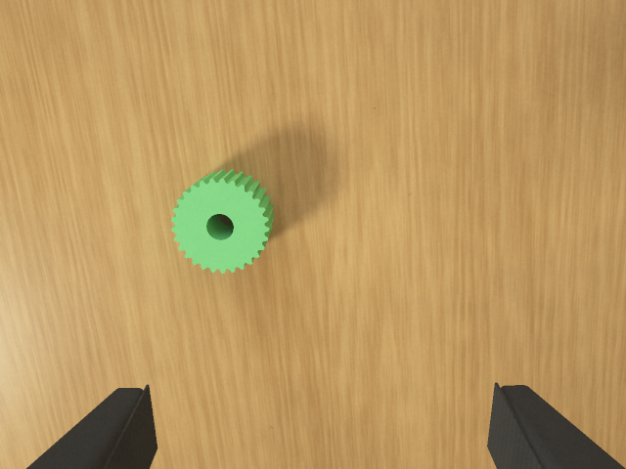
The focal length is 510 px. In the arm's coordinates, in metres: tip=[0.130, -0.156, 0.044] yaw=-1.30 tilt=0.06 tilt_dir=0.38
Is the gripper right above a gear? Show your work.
Gear: at (213, 233)
Spot straight below the gripper: (321, 278)
Offset right in the image ≈ -0.038 m
Offset up in the image ≈ 0.023 m
Image right, in the arm's axes = (cos(yaw), sin(yaw)) = (cos(-1.30), sin(-1.30)) = (0.267, -0.964)
Image up, in the arm's axes = (-sin(yaw), cos(yaw)) = (0.964, 0.267)
Move = offset right × image right + offset up × image up = -0.038 × (0.267, -0.964) + 0.023 × (0.964, 0.267) = (0.012, 0.043) m
Goal = tip + move = (0.130, -0.156) + (0.012, 0.043) = (0.142, -0.113) m
Distance to move = √(0.012² + 0.043²) = 0.045 m
Lined up (within 0.02 m)? 0.045 ≥ 0.02, so no
